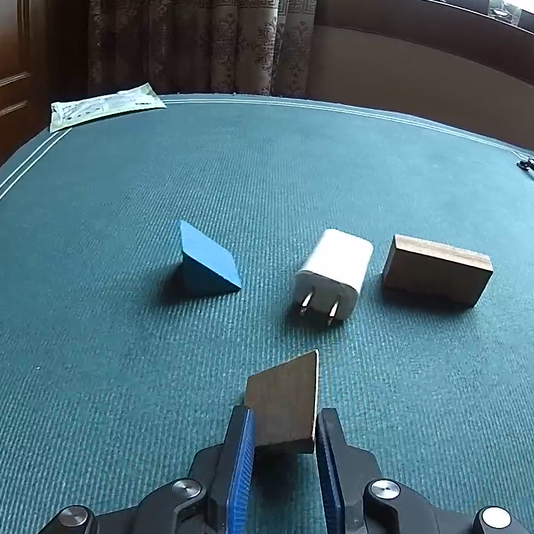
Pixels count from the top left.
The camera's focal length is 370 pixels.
The breadth of the white plastic plug-in charger at (x=329, y=280) is about 28 mm.
In this image, the depth of the pale wooden block at (x=282, y=395) is roughly 126 mm.
From the viewpoint of this photo, the brown wooden rectangular block at (x=423, y=267) is 185 mm away.
